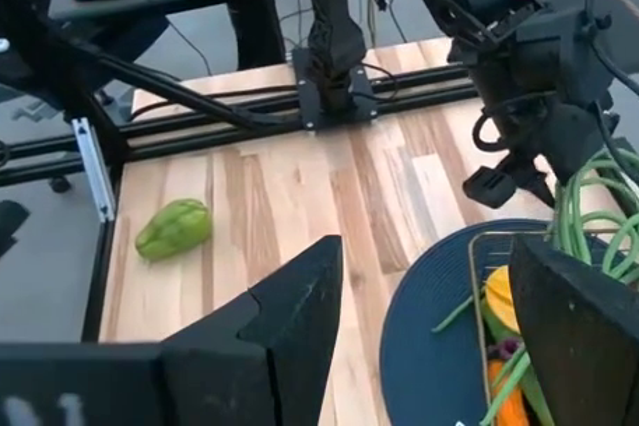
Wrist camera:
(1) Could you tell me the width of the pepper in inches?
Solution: Just about 2.6 inches.
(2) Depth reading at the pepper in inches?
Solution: It's 24.0 inches away.
